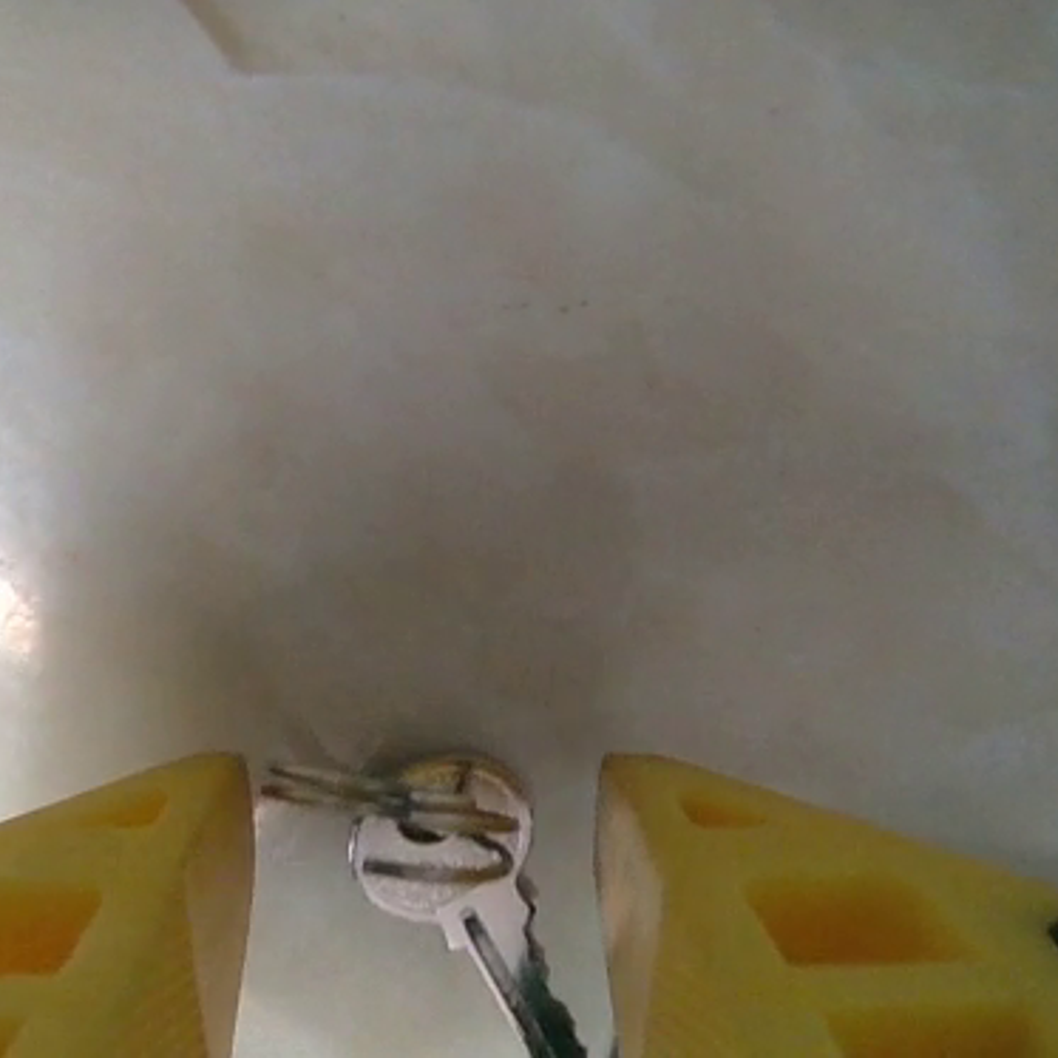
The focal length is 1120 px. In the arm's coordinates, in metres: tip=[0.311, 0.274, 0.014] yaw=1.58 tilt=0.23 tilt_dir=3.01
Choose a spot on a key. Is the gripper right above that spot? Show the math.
Key: pixel (452, 858)
Where the gripper would land: (425, 777)
Error right in the picture ≈ 0.003 m
Error up in the picture ≈ -0.007 m
Picture right, in the arm's axes = (cos(yaw), sin(yaw)) = (cos(1.58), sin(1.58)) = (-0.009, 1.000)
Picture up, in the arm's axes = (-sin(yaw), cos(yaw)) = (-1.000, -0.009)
Move = error right × picture right + error up × picture up = 0.003 × (-0.009, 1.000) + (-0.007) × (-1.000, -0.009) = (0.007, 0.003) m
New position = tip + move = (0.311, 0.274) + (0.007, 0.003) = (0.318, 0.277) m
Length of the move = √(0.007² + 0.003²) = 0.008 m
Lined up (within 0.02 m)? 0.008 < 0.02, so yes
